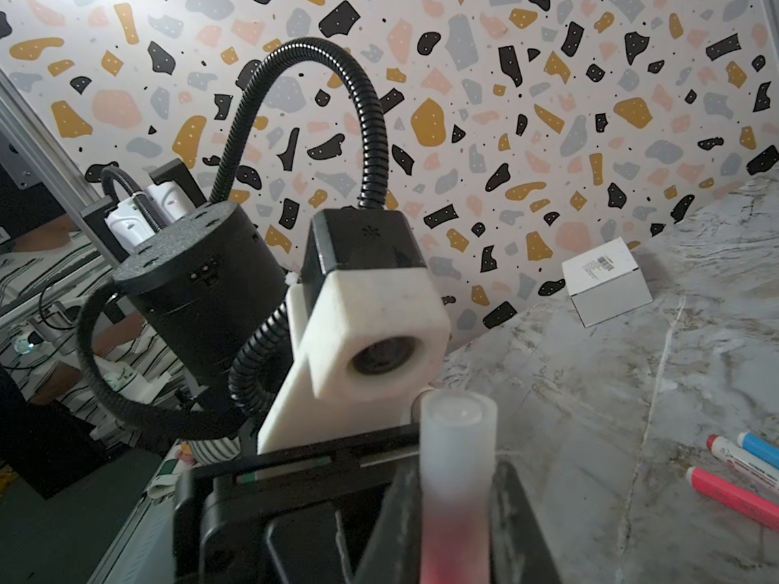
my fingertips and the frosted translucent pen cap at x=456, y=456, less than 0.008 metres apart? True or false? false
